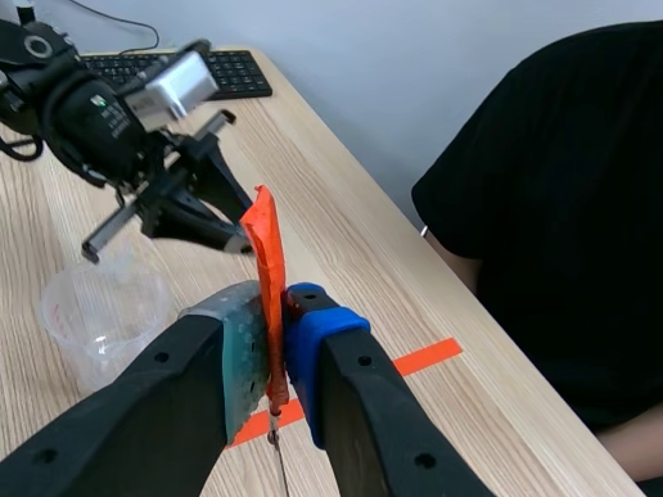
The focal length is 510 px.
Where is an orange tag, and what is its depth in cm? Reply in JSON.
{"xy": [269, 254], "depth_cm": 11.2}
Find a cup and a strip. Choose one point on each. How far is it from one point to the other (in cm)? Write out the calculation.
Cup: pixel (103, 312), depth ≈ 46.4 cm
Strip: pixel (416, 361), depth ≈ 50.8 cm
Offset across the image ≈ 30.2 cm
Depth offset = 50.8 − 46.4 = 4.4 cm
Total distance = √(offset across the image² + depth offset²) = √(30.2² + 4.4²) = 30.5 cm
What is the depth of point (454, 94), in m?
0.858
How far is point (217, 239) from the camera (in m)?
0.357
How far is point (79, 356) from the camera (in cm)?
36.3
